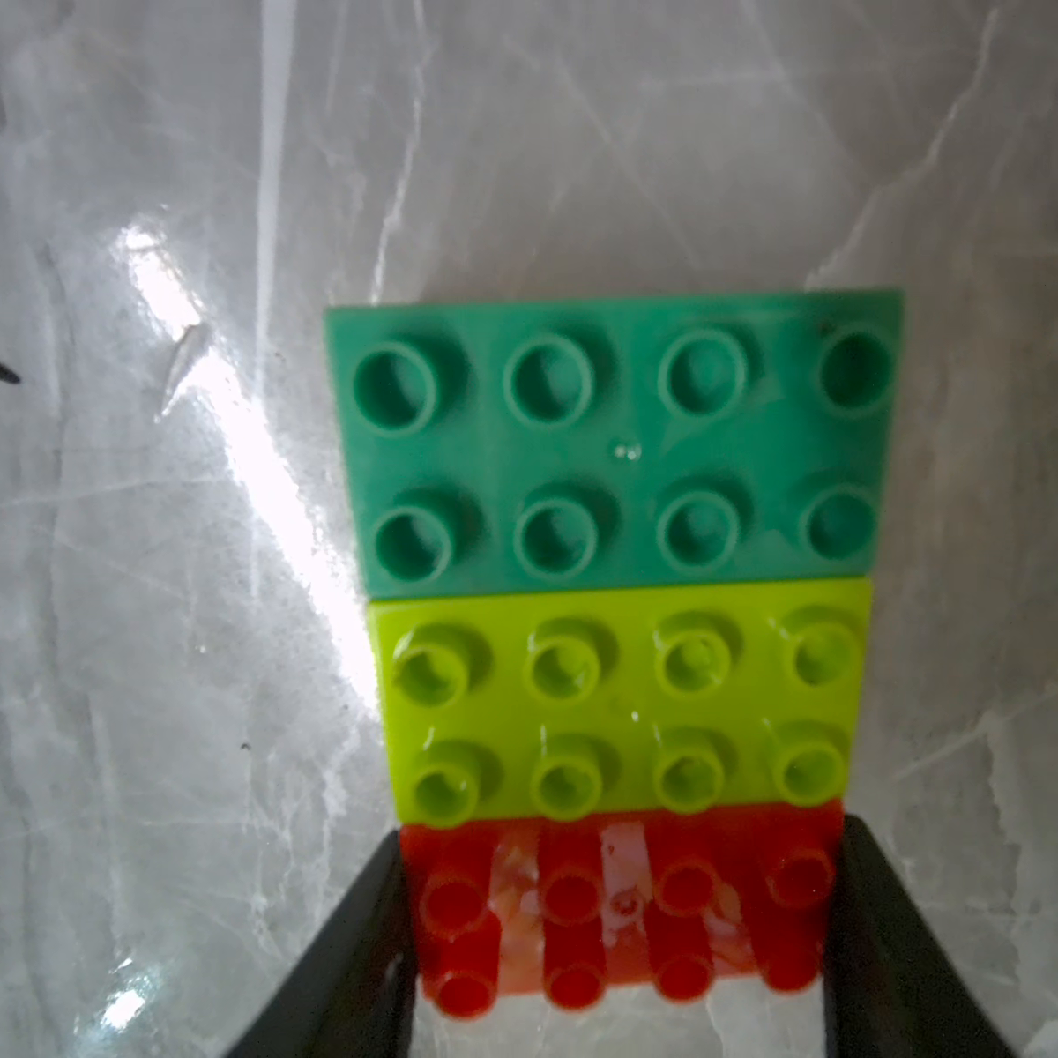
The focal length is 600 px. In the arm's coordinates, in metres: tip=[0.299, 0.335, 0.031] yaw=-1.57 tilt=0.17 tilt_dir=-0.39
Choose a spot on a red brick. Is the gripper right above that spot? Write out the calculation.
Red brick: pixel (619, 906)
Spot straight below the gripper: (581, 865)
Gap right in the image: about 0.005 m
Gap up in the image: about 0.006 m, ignoring height (the point only appears below the landing spot because of the viewpoint)
Image right, in the arm's axes = (cos(yaw), sin(yaw)) = (cos(-1.57), sin(-1.57)) = (0.001, -1.000)
Image up, in the arm's axes = (-sin(yaw), cos(yaw)) = (1.000, 0.001)
Move = gap right * image right + gap up * image up = 0.005 * (0.001, -1.000) + 0.006 * (1.000, 0.001) = (0.006, -0.005) m
New position = tip + move = (0.299, 0.335) + (0.006, -0.005) = (0.305, 0.330) m
Length of the move = sqrt(0.006^2 + (-0.005)^2) = 0.008 m
Lined up (within 0.02 m)? 0.008 < 0.02, so yes
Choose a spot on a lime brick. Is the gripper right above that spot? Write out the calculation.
Lime brick: pixel (619, 702)
Spot straight below the gripper: (581, 865)
Gap right in the image: about 0.004 m
Gap up in the image: about 0.036 m
Image right, in the arm's axes = (cos(yaw), sin(yaw)) = (cos(-1.57), sin(-1.57)) = (0.001, -1.000)
Image up, in the arm's axes = (-sin(yaw), cos(yaw)) = (1.000, 0.001)
Move = gap right * image right + gap up * image up = 0.004 * (0.001, -1.000) + 0.036 * (1.000, 0.001) = (0.036, -0.004) m
New position = tip + move = (0.299, 0.335) + (0.036, -0.004) = (0.335, 0.331) m
Length of the move = sqrt(0.036^2 + (-0.004)^2) = 0.036 m
Lined up (within 0.02 m)? 0.036 >= 0.02, so no
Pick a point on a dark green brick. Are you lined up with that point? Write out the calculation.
Dark green brick: pixel (614, 441)
Spot straight below the gripper: (581, 865)
Gap right in the image: about 0.003 m
Gap up in the image: about 0.065 m
Image right, in the arm's axes = (cos(yaw), sin(yaw)) = (cos(-1.57), sin(-1.57)) = (0.001, -1.000)
Image up, in the arm's axes = (-sin(yaw), cos(yaw)) = (1.000, 0.001)
Move = gap right * image right + gap up * image up = 0.003 * (0.001, -1.000) + 0.065 * (1.000, 0.001) = (0.065, -0.003) m
New position = tip + move = (0.299, 0.335) + (0.065, -0.003) = (0.364, 0.332) m
Length of the move = sqrt(0.065^2 + (-0.003)^2) = 0.065 m
Lined up (within 0.02 m)? 0.065 >= 0.02, so no
